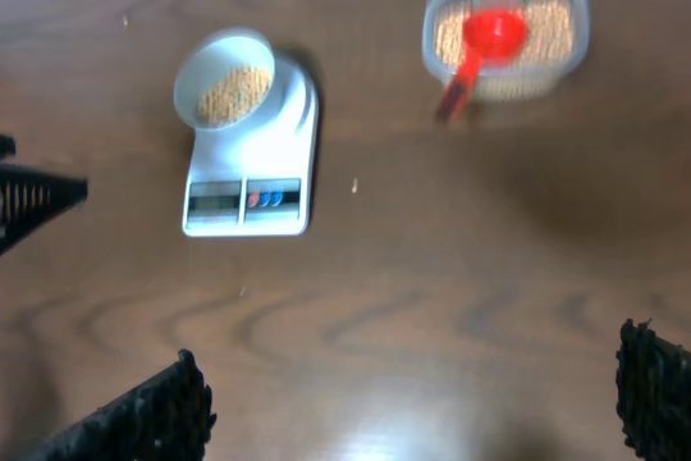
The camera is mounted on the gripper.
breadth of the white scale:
14.2 cm.
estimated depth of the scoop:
41.9 cm.
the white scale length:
22.5 cm.
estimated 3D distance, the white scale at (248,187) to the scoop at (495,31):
31.4 cm.
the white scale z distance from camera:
47.2 cm.
